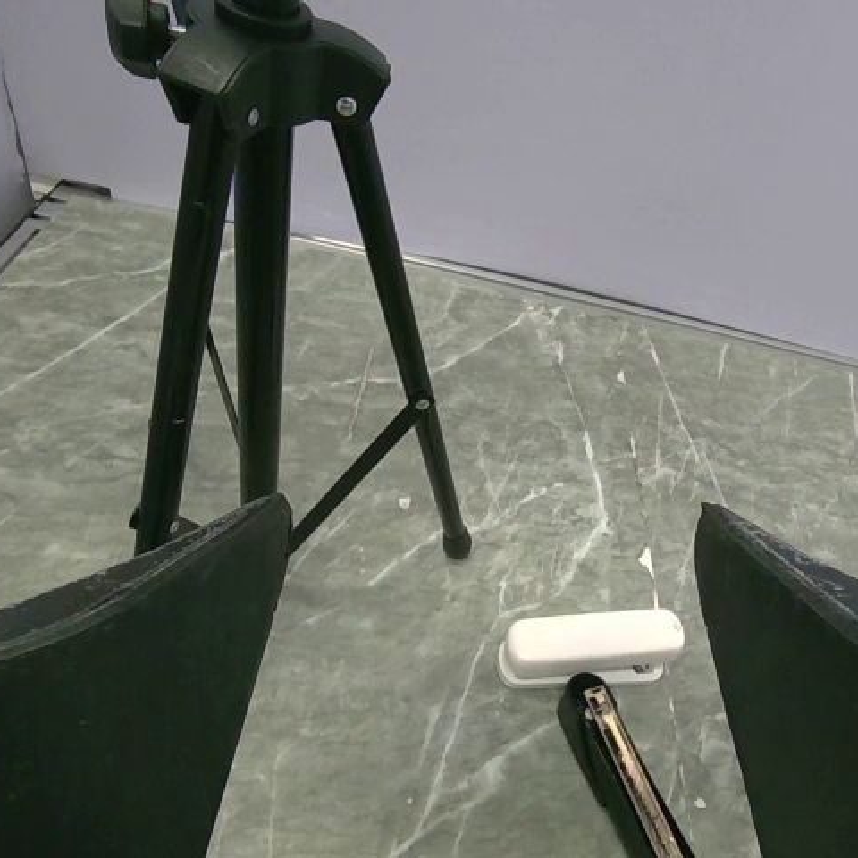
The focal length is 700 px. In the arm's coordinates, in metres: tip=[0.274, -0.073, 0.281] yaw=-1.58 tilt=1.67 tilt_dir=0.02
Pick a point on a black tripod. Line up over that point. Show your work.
Black tripod: pixel (252, 70)
Where the gripper would land: (341, 856)
Error right in the image ≈ -0.081 m
Error up in the image ≈ 0.107 m
Image right, in the arm's axes = (cos(yaw), sin(yaw)) = (cos(-1.58), sin(-1.58)) = (-0.009, -1.000)
Image up, in the arm's axes = (-sin(yaw), cos(yaw)) = (1.000, -0.009)
Move = error right × image right + error up × image up = -0.081 × (-0.009, -1.000) + 0.107 × (1.000, -0.009) = (0.108, 0.080) m
Target = tip + move = (0.274, -0.073) + (0.108, 0.080) = (0.382, 0.007) m
Distance to move = √(0.108² + 0.080²) = 0.134 m
Already lined up (within 0.02 m)? 0.134 ≥ 0.02, so no
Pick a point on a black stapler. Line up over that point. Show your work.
Black stapler: pixel (624, 790)
Where the gripper would land: (341, 856)
Error right in the image ≈ 0.137 m
Error up in the image ≈ 0.035 m
Image right, in the arm's axes = (cos(yaw), sin(yaw)) = (cos(-1.58), sin(-1.58)) = (-0.009, -1.000)
Image up, in the arm's axes = (-sin(yaw), cos(yaw)) = (1.000, -0.009)
Move = error right × image right + error up × image up = 0.137 × (-0.009, -1.000) + 0.035 × (1.000, -0.009) = (0.034, -0.137) m
Target = tip + move = (0.274, -0.073) + (0.034, -0.137) = (0.308, -0.210) m
Distance to move = √(0.034² + (-0.137)²) = 0.141 m
Already lined up (within 0.02 m)? 0.141 ≥ 0.02, so no
